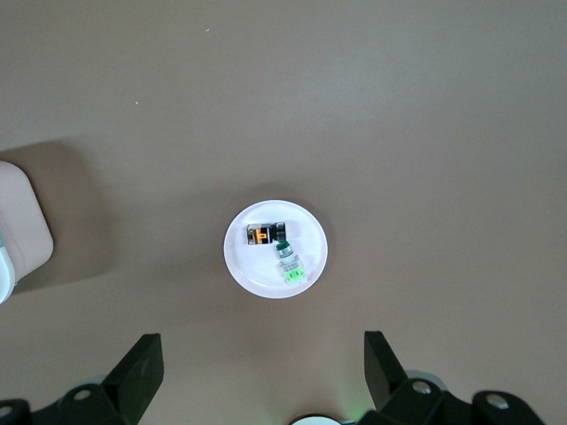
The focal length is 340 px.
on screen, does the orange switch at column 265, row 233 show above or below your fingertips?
above
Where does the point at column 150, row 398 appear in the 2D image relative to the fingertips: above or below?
below
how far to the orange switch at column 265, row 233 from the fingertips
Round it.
0.42 metres
